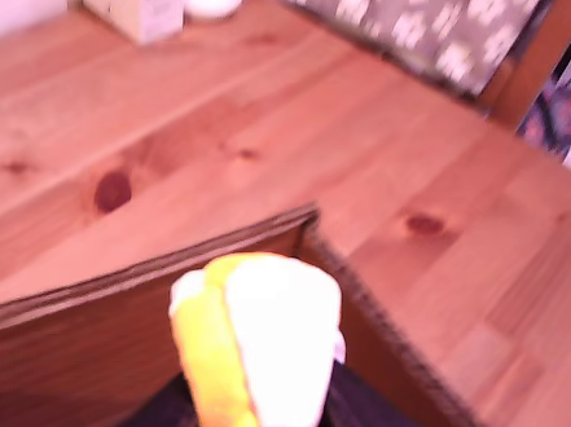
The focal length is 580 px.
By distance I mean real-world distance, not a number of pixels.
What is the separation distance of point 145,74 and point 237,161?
0.428 feet

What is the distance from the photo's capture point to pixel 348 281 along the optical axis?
18.7 cm

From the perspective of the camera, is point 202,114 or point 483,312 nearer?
point 483,312

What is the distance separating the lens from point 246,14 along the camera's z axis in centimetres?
60.1

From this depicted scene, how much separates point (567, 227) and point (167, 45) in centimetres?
37.3

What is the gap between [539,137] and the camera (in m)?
0.937

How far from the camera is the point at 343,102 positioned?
528 millimetres

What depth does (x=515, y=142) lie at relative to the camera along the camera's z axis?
52.5 centimetres

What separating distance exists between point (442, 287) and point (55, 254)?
260 millimetres

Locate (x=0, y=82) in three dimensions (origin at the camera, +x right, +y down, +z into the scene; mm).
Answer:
(-237, -110, 476)

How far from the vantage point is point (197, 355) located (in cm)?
9.0

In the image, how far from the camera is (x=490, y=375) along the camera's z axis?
366mm

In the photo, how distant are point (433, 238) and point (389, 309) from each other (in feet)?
0.252

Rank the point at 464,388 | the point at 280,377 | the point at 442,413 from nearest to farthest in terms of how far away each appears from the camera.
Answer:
the point at 280,377
the point at 442,413
the point at 464,388

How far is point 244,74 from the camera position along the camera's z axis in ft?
1.751

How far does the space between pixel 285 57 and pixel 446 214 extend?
22.1 cm

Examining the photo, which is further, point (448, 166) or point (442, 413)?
point (448, 166)

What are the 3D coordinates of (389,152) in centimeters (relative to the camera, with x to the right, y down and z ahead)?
(8.5, -5.1, 49.2)

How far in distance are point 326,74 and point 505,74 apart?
164 mm

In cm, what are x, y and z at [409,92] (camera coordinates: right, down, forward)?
(11.3, -11.1, 55.3)

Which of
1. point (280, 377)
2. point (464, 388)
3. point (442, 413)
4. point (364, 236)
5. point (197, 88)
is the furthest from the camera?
point (197, 88)

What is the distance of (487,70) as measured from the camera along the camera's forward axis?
0.561 metres

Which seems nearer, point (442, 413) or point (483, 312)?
point (442, 413)
